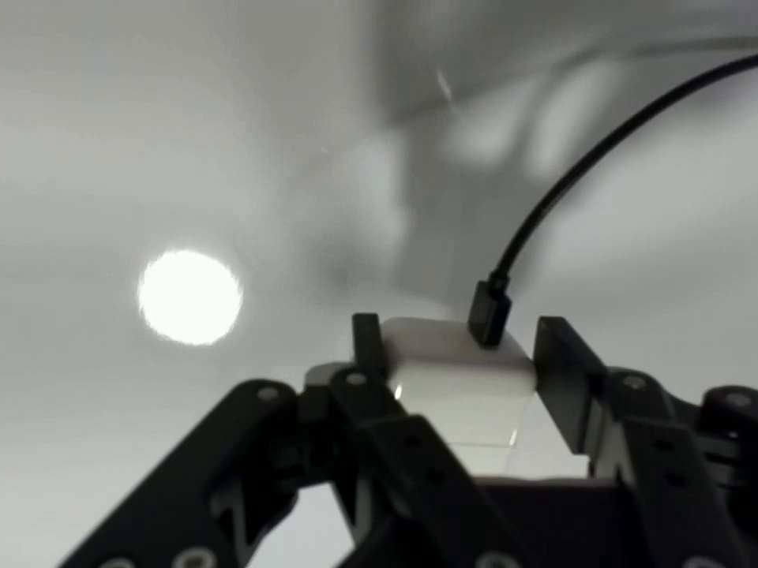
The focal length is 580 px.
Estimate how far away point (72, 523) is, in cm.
27.8
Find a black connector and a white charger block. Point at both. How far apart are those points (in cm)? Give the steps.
Black connector: pixel (490, 302), depth ≈ 16.9 cm
White charger block: pixel (459, 383), depth ≈ 15.9 cm
Offset across the image ≈ 2.5 cm
Depth offset = 16.9 - 15.9 = 1.0 cm
Total distance = √(offset across the image² + depth offset²) = √(2.5² + 1.0²) = 2.7 cm
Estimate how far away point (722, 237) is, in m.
0.217
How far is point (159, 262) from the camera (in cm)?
21.5
